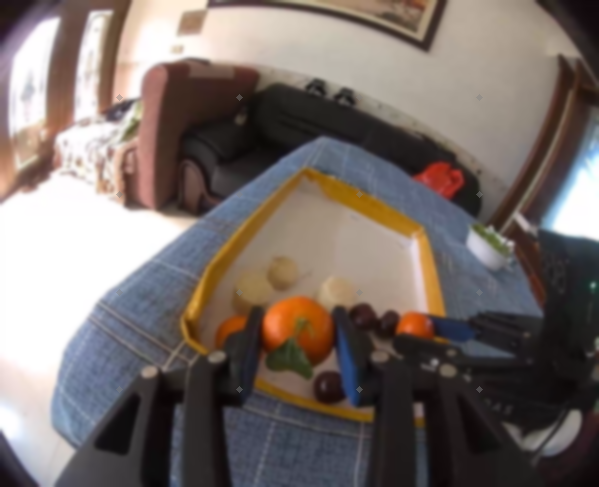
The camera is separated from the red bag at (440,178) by 1020 mm.
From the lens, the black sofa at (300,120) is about 1356 mm away.
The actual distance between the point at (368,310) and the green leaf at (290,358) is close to 127 mm.
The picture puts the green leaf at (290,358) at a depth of 95 mm.
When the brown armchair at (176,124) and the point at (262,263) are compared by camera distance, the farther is the brown armchair at (176,124).
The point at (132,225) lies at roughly 1120 mm from the camera.
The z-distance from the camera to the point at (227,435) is 107 mm.
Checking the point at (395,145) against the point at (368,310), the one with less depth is the point at (368,310).
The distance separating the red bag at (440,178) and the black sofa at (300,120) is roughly 953 mm.
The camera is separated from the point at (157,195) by 1179 mm.
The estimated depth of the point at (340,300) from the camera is 191 mm.
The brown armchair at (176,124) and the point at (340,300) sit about 1258 mm from each other.
